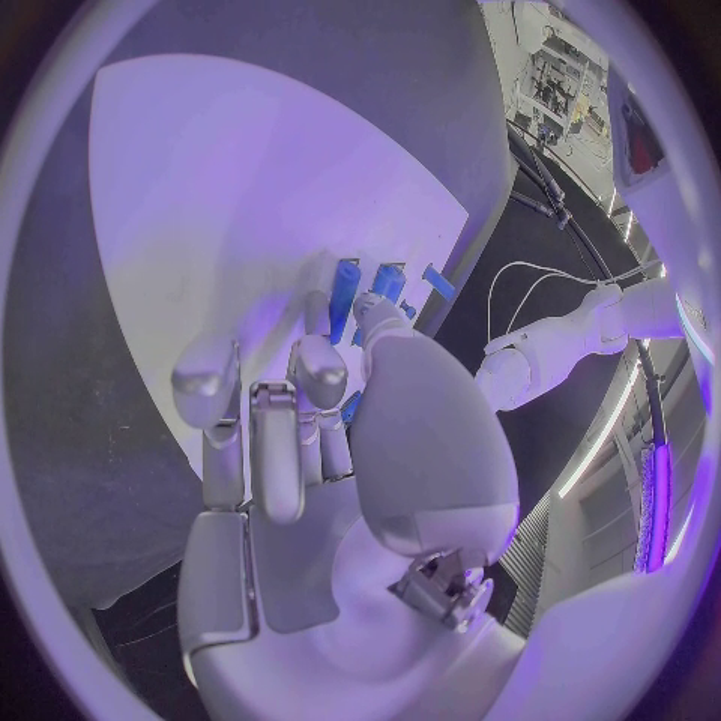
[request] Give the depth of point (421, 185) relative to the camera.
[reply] 14.5 cm.
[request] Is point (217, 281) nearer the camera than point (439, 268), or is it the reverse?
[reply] Point (217, 281).
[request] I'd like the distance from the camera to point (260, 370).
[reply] 13.7 cm.
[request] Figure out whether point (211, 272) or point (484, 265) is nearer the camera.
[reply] Point (211, 272).
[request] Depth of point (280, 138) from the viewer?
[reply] 6.0 cm.
